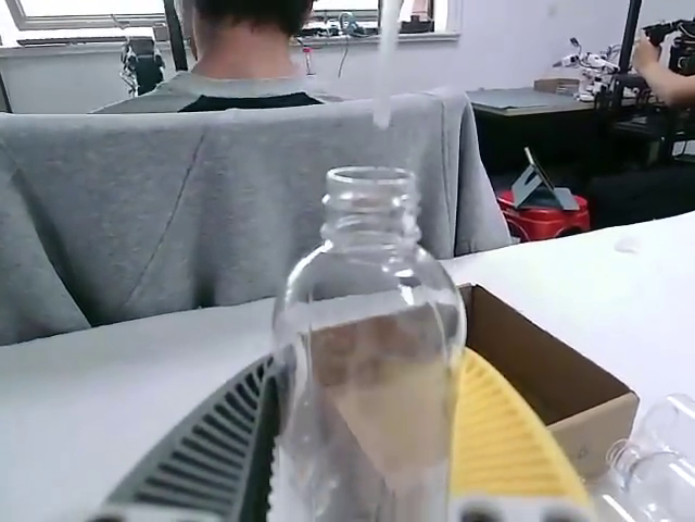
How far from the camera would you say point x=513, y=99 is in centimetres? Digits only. 174.8
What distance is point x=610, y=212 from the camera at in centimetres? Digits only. 144.2
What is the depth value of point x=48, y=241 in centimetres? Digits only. 41.6
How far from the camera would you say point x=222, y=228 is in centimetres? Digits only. 44.1
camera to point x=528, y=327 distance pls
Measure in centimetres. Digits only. 33.4
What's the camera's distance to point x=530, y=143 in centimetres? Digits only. 164.8
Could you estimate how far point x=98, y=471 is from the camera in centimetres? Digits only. 30.9
